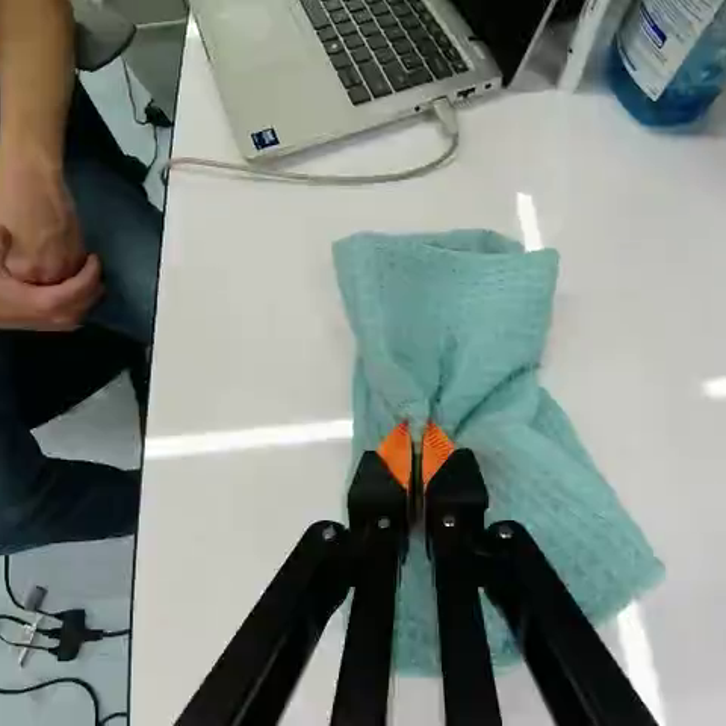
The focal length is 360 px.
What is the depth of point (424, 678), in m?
0.18
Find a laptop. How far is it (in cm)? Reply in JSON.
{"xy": [310, 71], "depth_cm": 29.6}
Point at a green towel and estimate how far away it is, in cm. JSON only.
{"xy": [448, 310], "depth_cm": 21.0}
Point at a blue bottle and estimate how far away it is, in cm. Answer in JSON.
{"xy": [676, 49], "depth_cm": 24.5}
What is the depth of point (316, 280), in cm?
25.1
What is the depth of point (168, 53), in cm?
101.9
